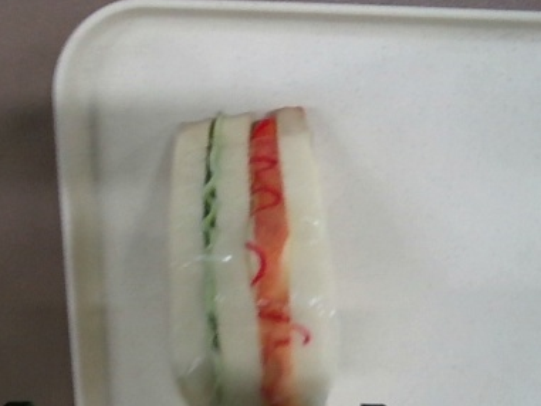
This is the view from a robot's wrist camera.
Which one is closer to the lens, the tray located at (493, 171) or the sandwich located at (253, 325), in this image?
the sandwich
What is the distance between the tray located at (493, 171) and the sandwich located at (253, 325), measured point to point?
12.5 centimetres
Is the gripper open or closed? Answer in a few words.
It looks open.
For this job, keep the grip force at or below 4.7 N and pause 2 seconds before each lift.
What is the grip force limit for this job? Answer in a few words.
4.7 N
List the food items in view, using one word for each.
Sandwich
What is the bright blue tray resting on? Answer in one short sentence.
The tray is white, not bright blue, and it rests on a brownish surface.
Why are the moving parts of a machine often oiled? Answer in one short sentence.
Oil reduces friction and wear between parts that rub together.
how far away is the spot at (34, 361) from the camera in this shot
23.7 centimetres
